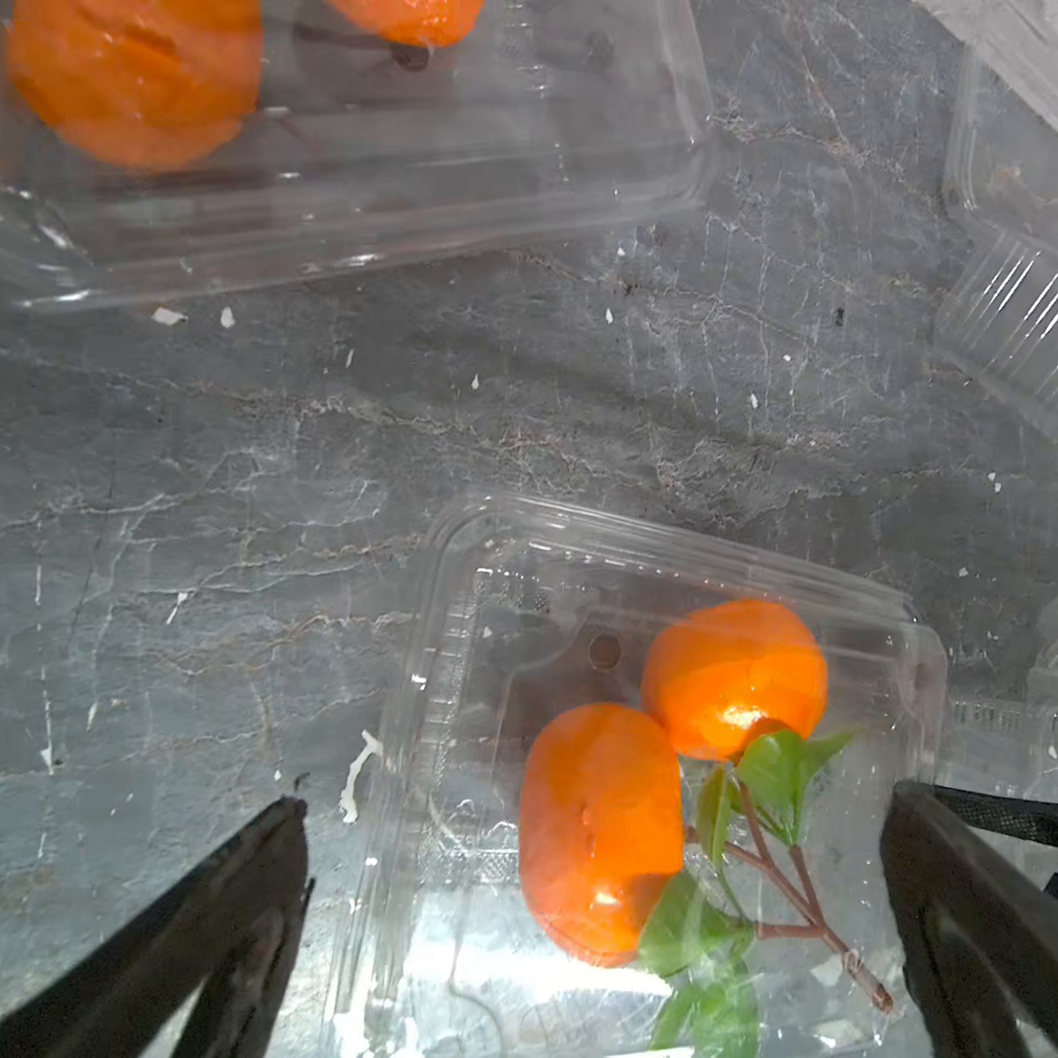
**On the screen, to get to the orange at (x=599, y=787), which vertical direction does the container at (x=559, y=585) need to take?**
Down

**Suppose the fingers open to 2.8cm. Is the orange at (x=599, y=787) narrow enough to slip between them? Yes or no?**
No

